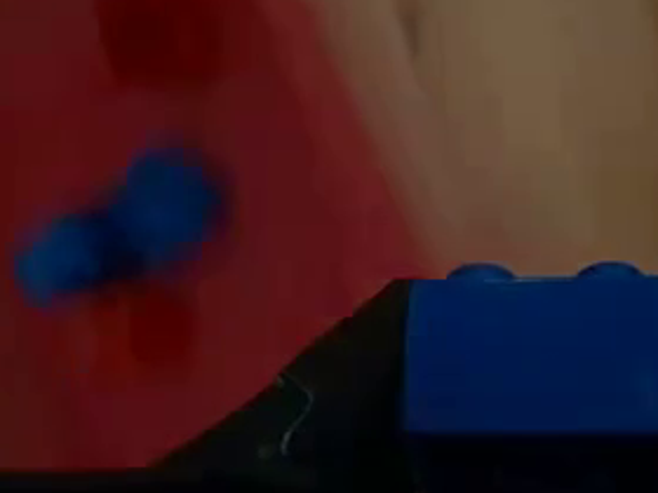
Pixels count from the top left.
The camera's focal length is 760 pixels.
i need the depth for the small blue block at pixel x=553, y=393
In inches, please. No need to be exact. Depth: 3in.
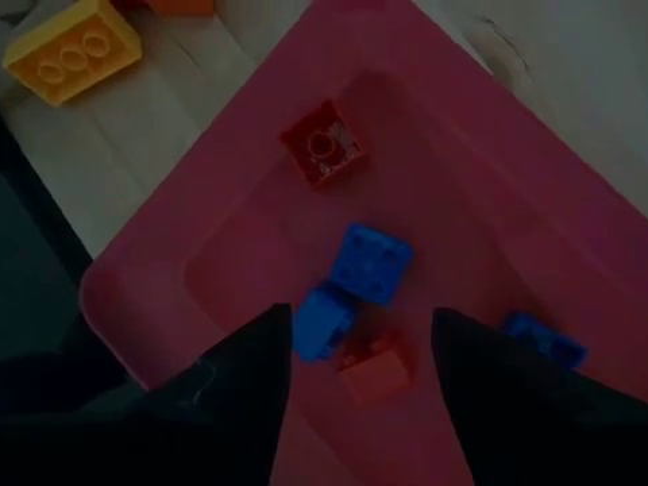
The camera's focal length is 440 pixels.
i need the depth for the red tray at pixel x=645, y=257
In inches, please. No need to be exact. Depth: 8in.
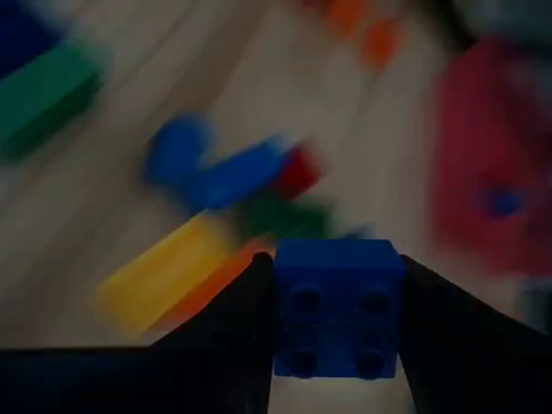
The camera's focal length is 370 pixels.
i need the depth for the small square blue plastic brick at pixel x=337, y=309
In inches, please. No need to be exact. Depth: 3in.
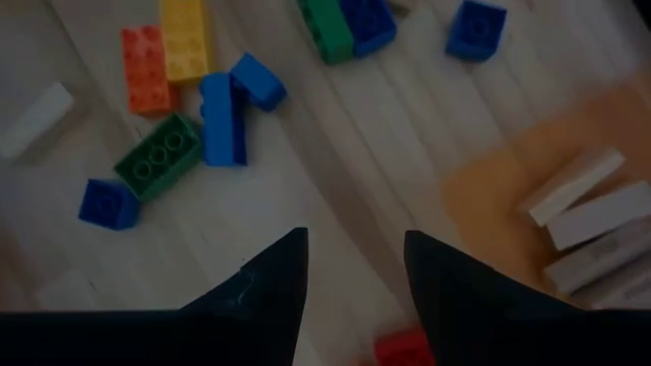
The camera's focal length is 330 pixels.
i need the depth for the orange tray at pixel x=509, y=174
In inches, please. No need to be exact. Depth: 10in.
